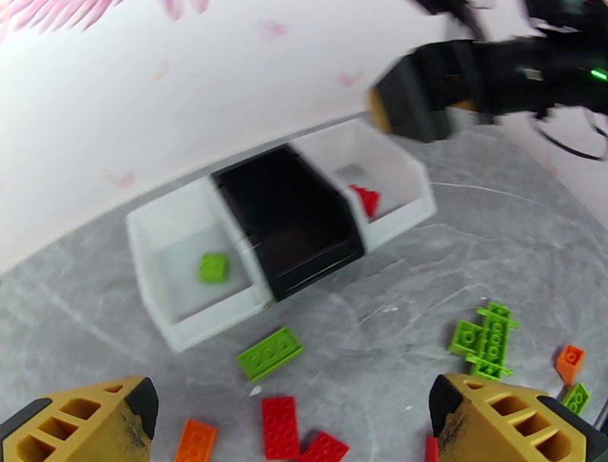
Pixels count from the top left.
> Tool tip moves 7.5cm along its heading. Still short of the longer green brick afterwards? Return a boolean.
true
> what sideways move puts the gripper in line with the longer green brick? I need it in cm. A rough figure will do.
3cm left
